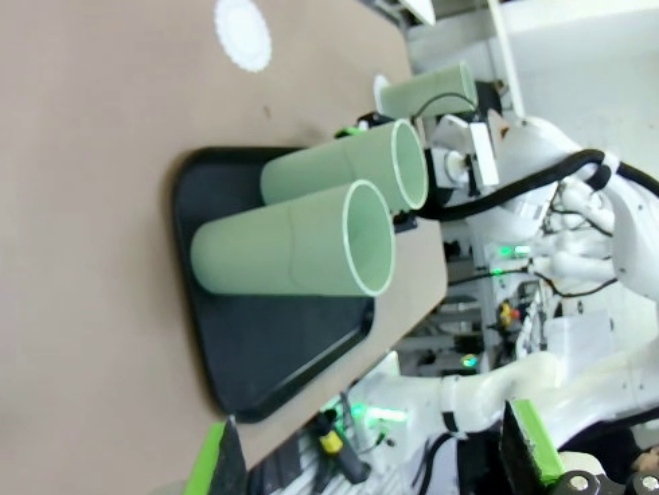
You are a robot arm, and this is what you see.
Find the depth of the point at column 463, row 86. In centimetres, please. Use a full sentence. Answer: The distance from the camera to the point at column 463, row 86 is 74.4 centimetres.
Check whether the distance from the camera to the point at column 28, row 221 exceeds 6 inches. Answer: yep
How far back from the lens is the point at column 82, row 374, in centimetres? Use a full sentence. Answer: The camera is separated from the point at column 82, row 374 by 30.8 centimetres.
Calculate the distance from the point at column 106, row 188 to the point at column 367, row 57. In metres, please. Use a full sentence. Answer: Taking depth into account, the point at column 106, row 188 and the point at column 367, row 57 are 0.599 metres apart.
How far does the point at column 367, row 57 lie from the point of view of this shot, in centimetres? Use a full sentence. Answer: The camera sees the point at column 367, row 57 at a depth of 81.3 centimetres.
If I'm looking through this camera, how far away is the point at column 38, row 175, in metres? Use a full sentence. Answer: From the lens, the point at column 38, row 175 is about 0.294 metres away.
